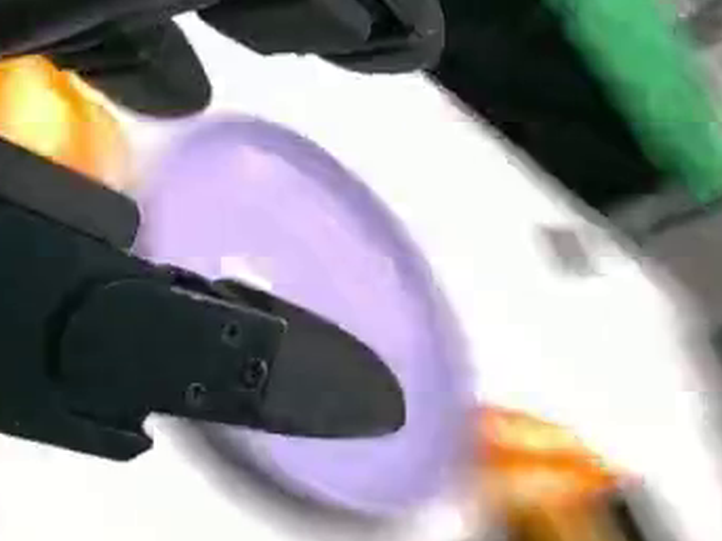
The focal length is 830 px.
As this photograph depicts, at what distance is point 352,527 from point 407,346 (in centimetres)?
10.4

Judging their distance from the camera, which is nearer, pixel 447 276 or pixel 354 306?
pixel 354 306

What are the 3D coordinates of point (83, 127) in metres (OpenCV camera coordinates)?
(-0.101, -0.052, 0.292)

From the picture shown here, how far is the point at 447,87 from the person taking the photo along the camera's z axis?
2.996 feet

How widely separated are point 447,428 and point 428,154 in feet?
0.840

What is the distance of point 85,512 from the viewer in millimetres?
261

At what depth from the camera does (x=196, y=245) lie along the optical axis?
347mm

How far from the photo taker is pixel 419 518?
0.391 metres

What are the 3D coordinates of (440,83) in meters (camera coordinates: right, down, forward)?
(0.087, -0.207, 0.911)

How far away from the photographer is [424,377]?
42.2 cm

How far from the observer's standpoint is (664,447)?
0.671m

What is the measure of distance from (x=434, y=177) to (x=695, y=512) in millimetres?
318

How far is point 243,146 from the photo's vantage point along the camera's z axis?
39.6 centimetres

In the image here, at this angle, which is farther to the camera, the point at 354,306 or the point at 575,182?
the point at 575,182

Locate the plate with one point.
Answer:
(314, 295)

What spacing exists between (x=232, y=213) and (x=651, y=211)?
74.2cm

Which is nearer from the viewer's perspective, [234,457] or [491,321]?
[234,457]

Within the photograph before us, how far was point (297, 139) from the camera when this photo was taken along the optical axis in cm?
42.4
